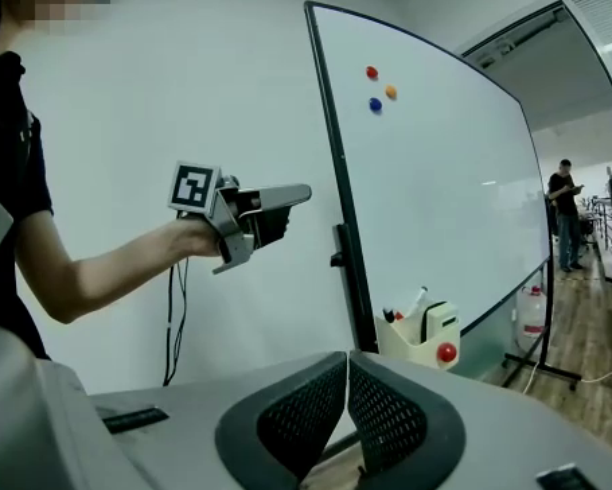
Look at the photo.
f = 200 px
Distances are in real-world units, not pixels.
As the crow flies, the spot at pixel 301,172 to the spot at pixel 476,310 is 75.6cm.
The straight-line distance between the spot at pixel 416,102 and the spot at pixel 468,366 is 140.0cm.
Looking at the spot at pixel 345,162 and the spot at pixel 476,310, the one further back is the spot at pixel 476,310.
